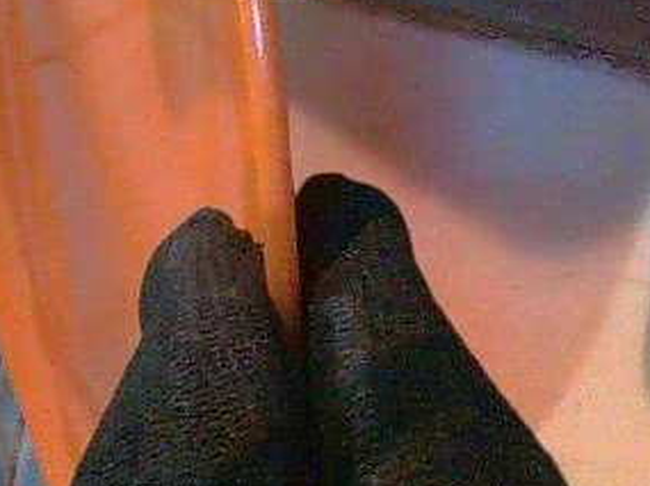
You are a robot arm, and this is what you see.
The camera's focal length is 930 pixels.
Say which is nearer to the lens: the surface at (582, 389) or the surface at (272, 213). surface at (272, 213)
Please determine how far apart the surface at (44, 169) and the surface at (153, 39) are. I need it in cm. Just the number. 7.4
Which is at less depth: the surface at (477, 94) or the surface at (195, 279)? surface at (195, 279)
